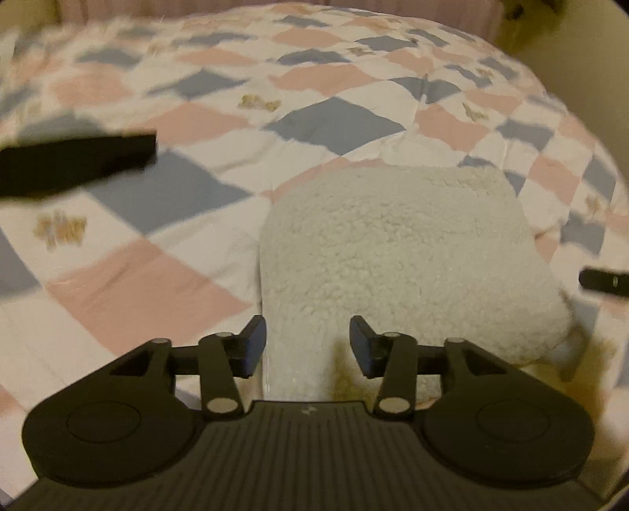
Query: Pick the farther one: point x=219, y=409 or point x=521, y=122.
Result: point x=521, y=122
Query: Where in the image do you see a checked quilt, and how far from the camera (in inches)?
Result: x=165, y=252, 11 inches
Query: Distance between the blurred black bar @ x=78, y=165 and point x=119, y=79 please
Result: 11 inches
